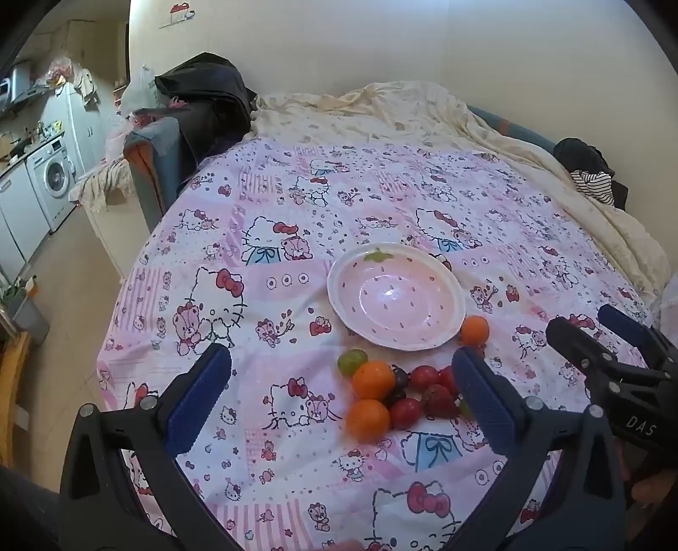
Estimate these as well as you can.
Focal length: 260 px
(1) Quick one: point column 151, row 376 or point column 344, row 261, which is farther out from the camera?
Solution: point column 344, row 261
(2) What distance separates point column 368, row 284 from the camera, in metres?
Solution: 0.386
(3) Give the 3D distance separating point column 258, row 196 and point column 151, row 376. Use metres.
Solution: 0.393
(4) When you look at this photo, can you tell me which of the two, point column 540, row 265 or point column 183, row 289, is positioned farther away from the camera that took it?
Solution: point column 540, row 265
